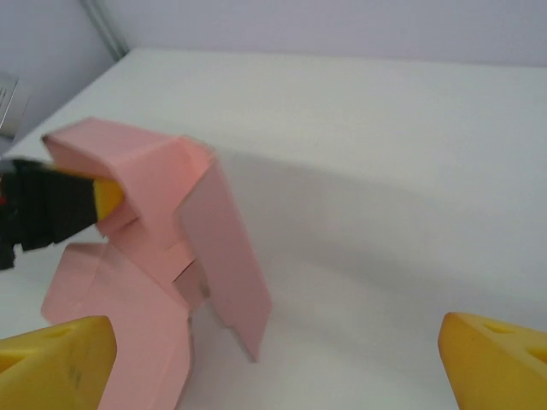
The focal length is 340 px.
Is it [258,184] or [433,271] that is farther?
[258,184]

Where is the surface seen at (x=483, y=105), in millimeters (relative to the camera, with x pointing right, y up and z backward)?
(266, 126, -422)

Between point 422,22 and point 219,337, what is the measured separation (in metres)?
0.48

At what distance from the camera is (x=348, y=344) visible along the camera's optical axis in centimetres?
27.9

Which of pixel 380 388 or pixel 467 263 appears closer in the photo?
pixel 380 388

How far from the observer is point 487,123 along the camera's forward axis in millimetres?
402

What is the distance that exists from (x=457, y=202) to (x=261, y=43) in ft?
1.49

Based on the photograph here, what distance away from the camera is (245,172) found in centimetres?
43.6

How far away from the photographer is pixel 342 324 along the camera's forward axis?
0.953 feet

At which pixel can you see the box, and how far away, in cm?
[146,179], 16.8 cm

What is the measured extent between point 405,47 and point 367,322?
1.368ft

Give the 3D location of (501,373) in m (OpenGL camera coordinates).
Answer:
(0.048, -0.036, -0.070)

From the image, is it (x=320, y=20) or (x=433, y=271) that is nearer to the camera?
(x=433, y=271)

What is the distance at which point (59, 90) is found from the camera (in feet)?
2.29

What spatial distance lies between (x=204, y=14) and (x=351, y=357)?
0.62 m

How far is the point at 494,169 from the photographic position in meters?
0.36

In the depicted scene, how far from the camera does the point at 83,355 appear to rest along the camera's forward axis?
81mm

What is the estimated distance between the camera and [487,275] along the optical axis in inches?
11.42
